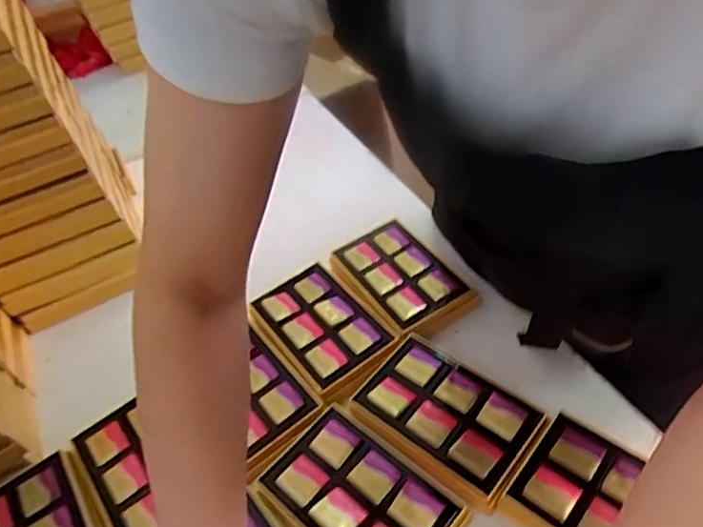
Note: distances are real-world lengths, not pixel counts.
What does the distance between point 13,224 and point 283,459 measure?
15.93 inches

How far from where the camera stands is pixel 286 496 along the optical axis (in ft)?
1.605

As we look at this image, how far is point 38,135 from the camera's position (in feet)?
2.027

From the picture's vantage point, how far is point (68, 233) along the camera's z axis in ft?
2.237

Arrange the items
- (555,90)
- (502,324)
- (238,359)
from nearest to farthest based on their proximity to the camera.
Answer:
(555,90)
(238,359)
(502,324)

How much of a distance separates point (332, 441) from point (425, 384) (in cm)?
10.6

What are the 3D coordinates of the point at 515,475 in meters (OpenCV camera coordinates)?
(0.144, 0.185, 0.469)

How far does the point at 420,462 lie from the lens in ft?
1.607

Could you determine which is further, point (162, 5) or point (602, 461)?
point (602, 461)

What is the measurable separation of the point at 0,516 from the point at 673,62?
61.8cm

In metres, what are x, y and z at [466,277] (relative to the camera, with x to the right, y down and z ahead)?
(0.136, 0.017, 0.640)

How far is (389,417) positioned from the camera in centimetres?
52.8

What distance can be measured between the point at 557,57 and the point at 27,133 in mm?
569

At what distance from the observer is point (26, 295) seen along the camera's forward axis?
709mm

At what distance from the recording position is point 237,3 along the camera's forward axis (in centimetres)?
23.7

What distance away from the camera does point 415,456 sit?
0.495m

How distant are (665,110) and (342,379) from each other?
0.415 metres

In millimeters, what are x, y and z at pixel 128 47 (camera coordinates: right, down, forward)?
(-454, -445, 1213)

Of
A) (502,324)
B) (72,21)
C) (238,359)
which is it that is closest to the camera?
(238,359)

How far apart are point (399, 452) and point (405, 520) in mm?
62

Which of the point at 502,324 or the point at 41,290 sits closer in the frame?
the point at 502,324

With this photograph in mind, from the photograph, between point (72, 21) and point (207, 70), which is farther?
point (72, 21)

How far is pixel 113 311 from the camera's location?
30.02 inches
